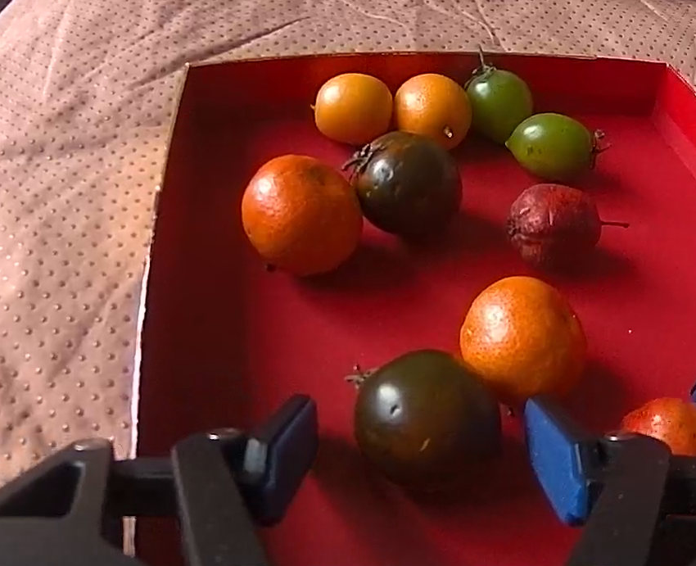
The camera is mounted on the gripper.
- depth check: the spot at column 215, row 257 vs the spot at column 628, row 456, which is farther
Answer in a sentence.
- Of the spot at column 215, row 257 and the spot at column 628, row 456, the one sitting further away is the spot at column 215, row 257.
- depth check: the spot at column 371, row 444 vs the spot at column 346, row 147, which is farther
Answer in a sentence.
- Of the spot at column 371, row 444 and the spot at column 346, row 147, the one sitting further away is the spot at column 346, row 147.
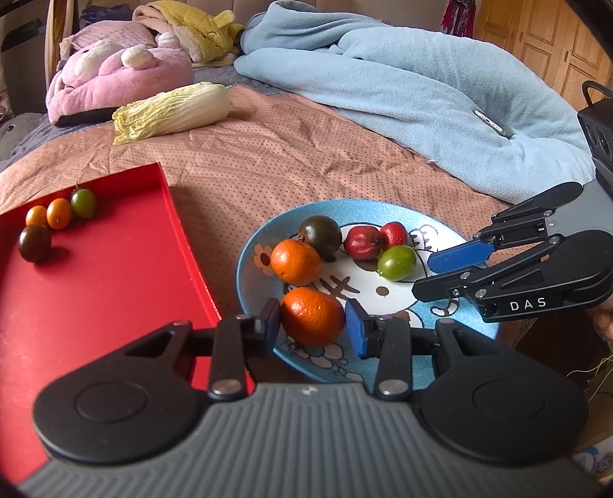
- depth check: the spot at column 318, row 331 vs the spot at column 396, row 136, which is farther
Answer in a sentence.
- Of the spot at column 318, row 331 and the spot at column 396, row 136, the one sitting further away is the spot at column 396, row 136.
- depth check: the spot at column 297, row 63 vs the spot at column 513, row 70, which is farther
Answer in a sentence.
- Of the spot at column 297, row 63 and the spot at column 513, row 70, the one sitting further away is the spot at column 297, row 63.
